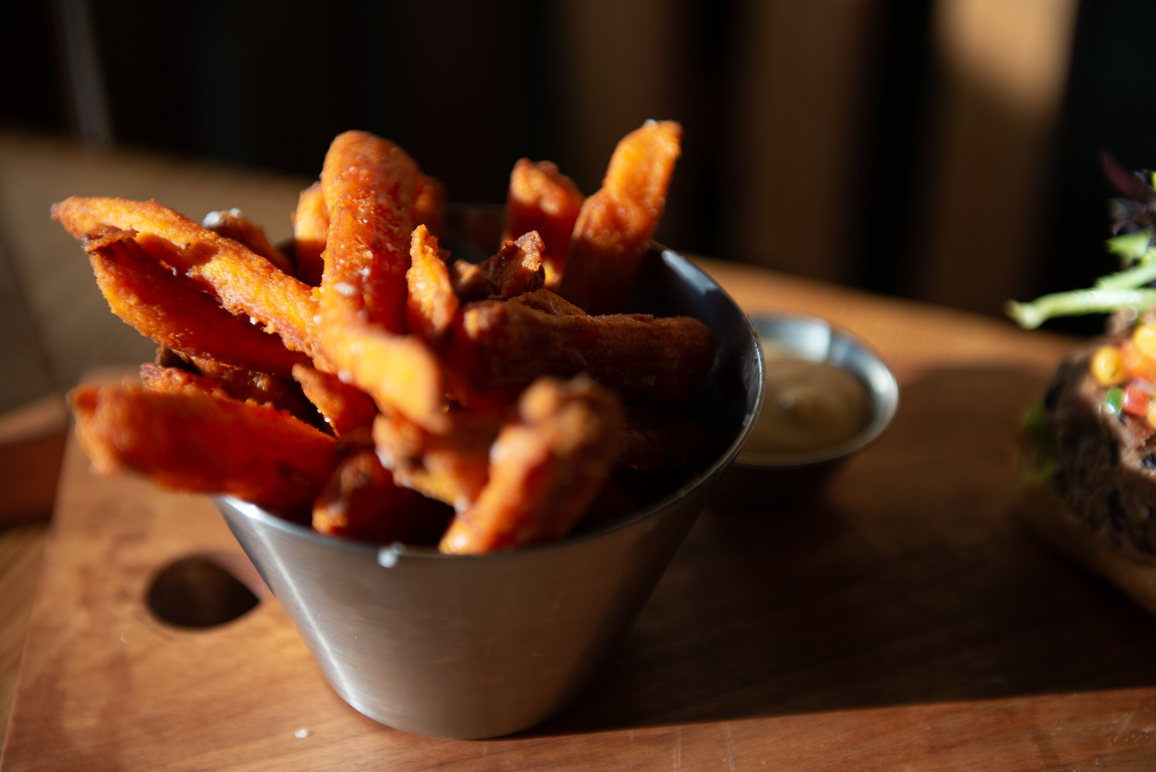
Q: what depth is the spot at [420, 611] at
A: approximately 18.4 centimeters
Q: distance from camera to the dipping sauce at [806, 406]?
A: approximately 28.3 centimeters
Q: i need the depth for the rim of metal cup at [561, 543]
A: approximately 17.5 centimeters
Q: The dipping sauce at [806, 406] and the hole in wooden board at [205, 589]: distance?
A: approximately 13.9 centimeters
